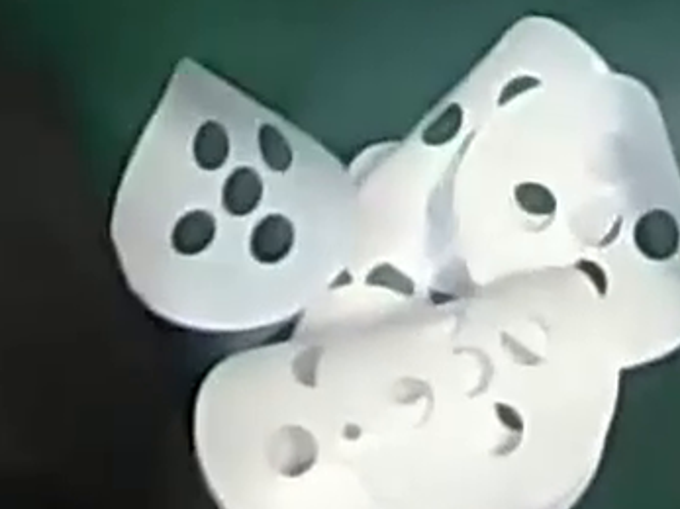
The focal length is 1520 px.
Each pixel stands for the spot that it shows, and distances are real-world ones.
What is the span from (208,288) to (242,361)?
0.69 inches

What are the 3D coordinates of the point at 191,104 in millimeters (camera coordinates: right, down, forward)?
(-32, -32, 331)

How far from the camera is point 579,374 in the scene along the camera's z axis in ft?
1.03

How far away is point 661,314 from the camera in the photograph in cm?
31.4

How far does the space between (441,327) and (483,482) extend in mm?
33

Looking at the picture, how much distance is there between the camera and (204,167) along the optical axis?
32.8cm

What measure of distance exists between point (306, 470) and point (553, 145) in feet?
0.28

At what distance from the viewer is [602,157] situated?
321 mm

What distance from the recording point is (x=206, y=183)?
1.071 feet

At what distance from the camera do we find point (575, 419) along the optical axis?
314 millimetres

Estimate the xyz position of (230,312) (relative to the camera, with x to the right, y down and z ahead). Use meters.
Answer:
(-0.023, 0.012, 0.314)

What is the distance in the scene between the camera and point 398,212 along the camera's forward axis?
0.33m

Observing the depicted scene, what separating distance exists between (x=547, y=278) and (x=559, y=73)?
44 mm

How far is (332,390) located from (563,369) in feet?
0.16

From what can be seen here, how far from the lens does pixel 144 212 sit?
1.081 ft

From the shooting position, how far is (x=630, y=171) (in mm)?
319

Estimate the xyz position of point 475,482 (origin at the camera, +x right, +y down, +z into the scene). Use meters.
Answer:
(0.028, 0.048, 0.316)

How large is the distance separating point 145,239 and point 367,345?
53mm
